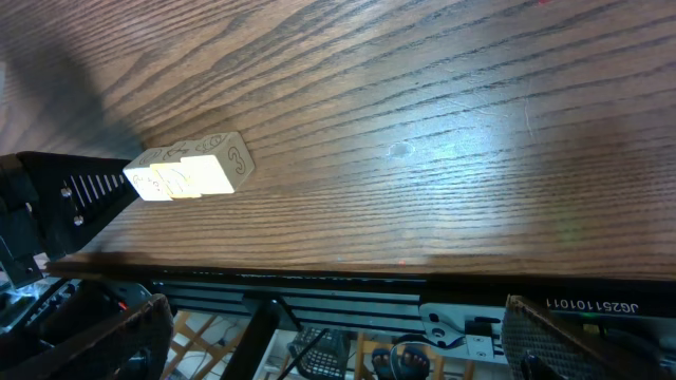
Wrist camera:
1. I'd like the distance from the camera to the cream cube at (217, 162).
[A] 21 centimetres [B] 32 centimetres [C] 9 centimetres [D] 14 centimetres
A
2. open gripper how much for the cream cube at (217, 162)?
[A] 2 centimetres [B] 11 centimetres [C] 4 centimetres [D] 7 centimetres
C
